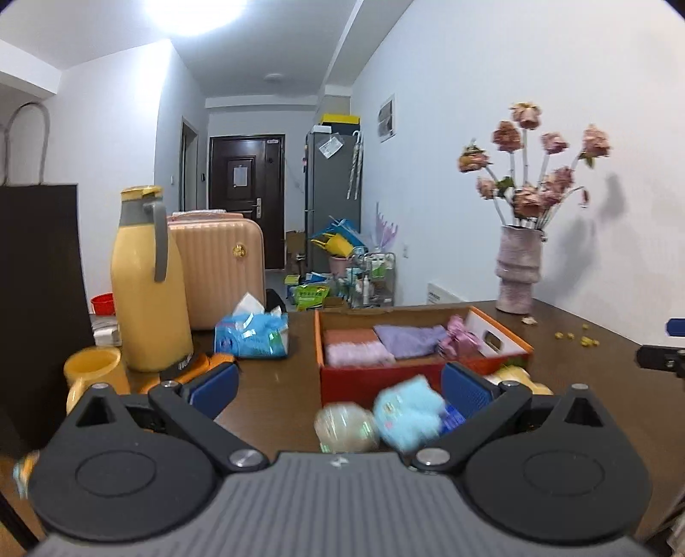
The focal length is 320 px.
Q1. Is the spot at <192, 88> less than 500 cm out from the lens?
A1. Yes.

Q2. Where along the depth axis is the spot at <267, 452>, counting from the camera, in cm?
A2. About 32.6 cm.

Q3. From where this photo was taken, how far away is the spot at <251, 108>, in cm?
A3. About 423.5 cm.

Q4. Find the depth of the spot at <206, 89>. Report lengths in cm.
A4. About 353.6 cm.

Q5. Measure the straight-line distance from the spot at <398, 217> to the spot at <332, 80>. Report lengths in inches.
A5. About 88.7 in.

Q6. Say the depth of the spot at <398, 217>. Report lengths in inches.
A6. About 89.3 in.

